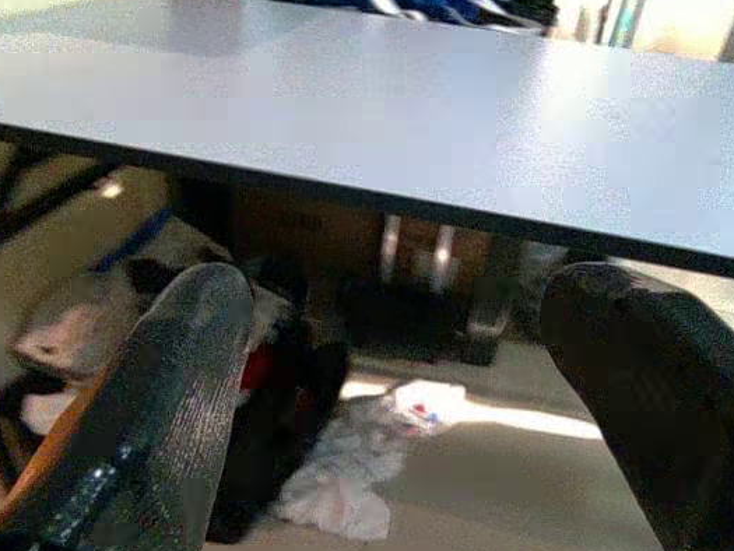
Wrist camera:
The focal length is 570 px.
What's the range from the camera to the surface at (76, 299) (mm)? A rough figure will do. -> 903 mm
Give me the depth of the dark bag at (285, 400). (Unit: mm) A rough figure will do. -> 923 mm
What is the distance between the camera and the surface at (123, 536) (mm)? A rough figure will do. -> 58 mm
